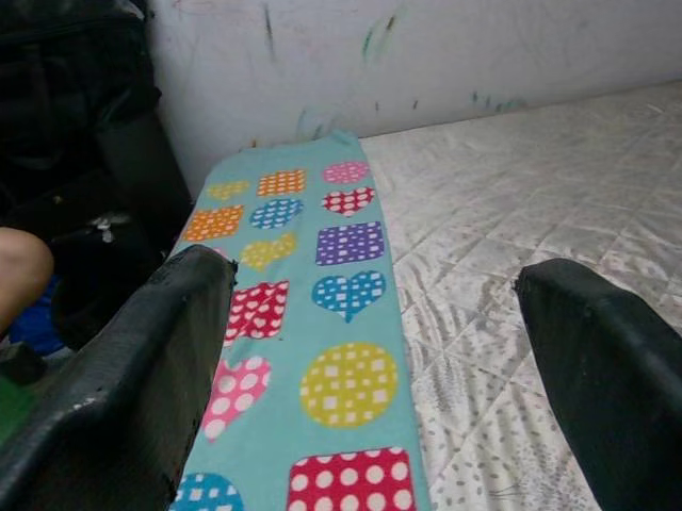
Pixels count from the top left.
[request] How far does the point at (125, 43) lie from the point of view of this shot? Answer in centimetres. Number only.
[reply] 99
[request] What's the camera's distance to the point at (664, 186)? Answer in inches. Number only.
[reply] 32
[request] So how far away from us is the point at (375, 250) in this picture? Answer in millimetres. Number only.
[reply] 807
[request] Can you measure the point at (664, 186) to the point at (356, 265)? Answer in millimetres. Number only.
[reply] 605
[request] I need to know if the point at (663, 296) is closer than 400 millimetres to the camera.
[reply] No.
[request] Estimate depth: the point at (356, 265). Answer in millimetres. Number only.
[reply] 778
